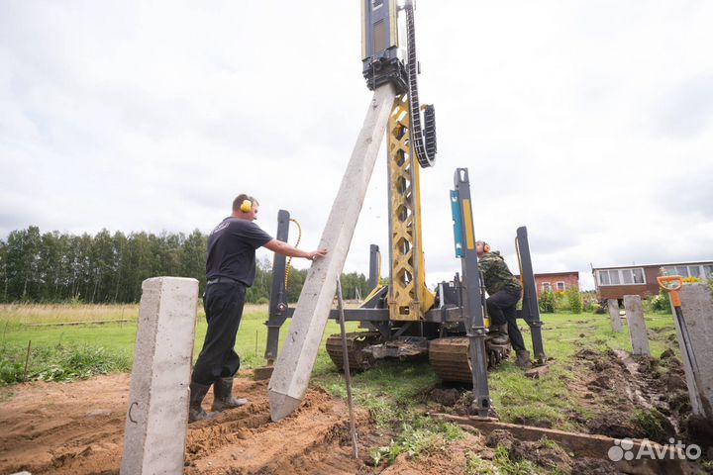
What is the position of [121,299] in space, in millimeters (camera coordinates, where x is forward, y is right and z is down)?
(51688, -34758, 9147)

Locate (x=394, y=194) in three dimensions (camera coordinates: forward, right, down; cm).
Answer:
(607, 66, -75)

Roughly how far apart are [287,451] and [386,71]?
5370 millimetres

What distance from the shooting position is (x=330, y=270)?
3.37 metres

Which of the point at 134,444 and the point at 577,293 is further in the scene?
the point at 577,293

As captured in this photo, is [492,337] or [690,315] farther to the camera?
[492,337]

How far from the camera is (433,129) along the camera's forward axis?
605 centimetres

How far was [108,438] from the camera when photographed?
308cm

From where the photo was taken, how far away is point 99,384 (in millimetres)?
5551

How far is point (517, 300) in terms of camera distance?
682 cm

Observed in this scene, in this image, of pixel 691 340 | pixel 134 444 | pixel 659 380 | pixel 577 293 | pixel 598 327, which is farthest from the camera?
pixel 577 293

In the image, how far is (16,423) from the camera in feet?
11.9

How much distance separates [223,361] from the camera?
345cm

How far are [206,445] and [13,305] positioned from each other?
2434cm

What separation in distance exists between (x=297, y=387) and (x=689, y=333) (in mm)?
3744

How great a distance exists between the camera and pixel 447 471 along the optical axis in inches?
97.9

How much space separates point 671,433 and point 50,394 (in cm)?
747

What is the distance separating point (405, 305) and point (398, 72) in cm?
374

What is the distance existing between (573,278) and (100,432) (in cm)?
4069

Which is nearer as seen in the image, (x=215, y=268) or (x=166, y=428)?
(x=166, y=428)

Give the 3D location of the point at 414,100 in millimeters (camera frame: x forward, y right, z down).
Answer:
(5883, 974, -2307)

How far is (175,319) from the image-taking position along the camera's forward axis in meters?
2.00

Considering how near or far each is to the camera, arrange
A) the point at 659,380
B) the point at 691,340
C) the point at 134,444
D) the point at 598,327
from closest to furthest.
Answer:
the point at 134,444
the point at 691,340
the point at 659,380
the point at 598,327
